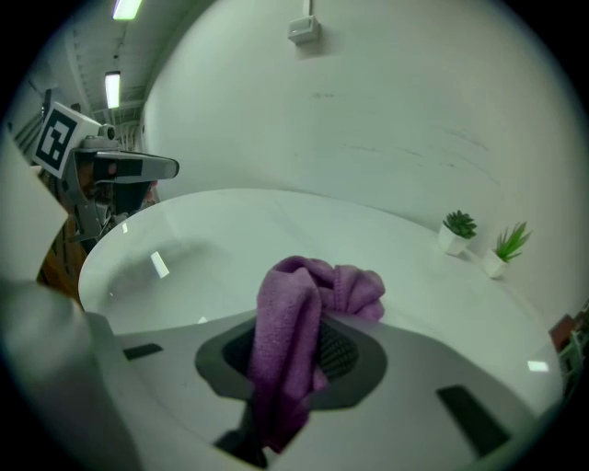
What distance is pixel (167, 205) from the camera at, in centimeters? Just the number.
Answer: 38.7
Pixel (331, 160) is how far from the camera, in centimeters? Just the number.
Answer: 38.1
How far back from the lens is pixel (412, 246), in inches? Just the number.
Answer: 8.8
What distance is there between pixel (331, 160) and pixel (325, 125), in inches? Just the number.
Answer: 4.3
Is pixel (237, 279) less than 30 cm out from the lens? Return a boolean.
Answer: True
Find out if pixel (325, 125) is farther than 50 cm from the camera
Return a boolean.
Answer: False
